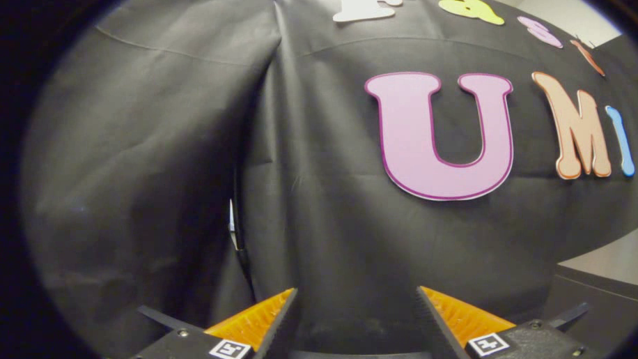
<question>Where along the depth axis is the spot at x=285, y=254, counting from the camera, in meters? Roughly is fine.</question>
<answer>0.36m.</answer>
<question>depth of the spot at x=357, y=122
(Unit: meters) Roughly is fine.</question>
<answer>0.37m.</answer>
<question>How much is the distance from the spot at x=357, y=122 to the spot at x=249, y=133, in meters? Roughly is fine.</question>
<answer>0.19m.</answer>
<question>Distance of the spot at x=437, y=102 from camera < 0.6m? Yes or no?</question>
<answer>Yes.</answer>
